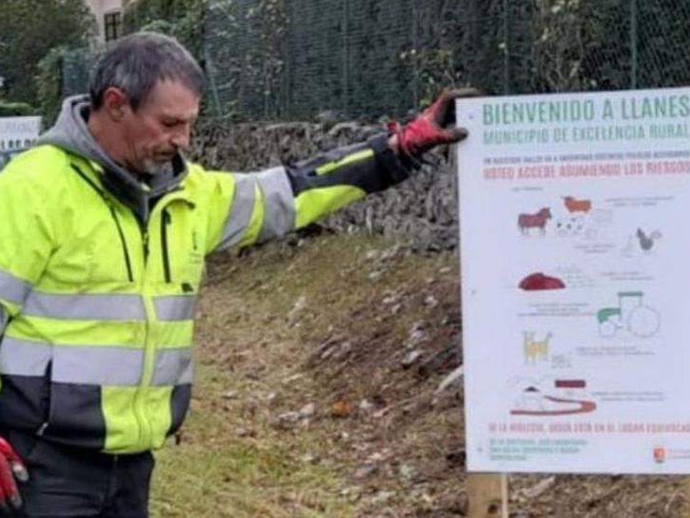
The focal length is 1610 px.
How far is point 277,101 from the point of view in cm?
1608

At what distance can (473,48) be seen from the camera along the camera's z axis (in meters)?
11.4

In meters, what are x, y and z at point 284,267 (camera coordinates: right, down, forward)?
(-0.51, 0.08, 13.74)

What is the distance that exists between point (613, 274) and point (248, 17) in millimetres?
12072

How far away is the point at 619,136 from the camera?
497 centimetres

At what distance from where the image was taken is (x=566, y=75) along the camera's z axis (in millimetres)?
10197

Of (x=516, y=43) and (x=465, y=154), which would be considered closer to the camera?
(x=465, y=154)

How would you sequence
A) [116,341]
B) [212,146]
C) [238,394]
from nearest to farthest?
[116,341] < [238,394] < [212,146]

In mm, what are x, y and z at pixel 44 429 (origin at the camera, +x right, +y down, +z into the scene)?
(-685, 389, 3704)

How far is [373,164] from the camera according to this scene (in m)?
4.47

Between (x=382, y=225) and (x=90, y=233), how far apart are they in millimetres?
9342

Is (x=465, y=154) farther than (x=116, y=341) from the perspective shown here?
Yes

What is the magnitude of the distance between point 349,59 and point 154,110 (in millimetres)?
10261

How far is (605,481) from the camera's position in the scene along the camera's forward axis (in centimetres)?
647

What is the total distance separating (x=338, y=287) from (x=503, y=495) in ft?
21.6

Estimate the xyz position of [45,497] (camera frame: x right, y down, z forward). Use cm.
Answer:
(-69, 55, 376)

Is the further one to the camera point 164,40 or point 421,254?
point 421,254

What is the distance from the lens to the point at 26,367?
3671 millimetres

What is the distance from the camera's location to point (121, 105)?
145 inches

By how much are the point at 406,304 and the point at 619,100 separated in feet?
17.5

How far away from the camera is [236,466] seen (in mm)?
7515

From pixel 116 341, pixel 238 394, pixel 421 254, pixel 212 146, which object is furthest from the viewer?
pixel 212 146

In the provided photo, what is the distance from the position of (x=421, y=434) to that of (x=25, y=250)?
4.33 meters
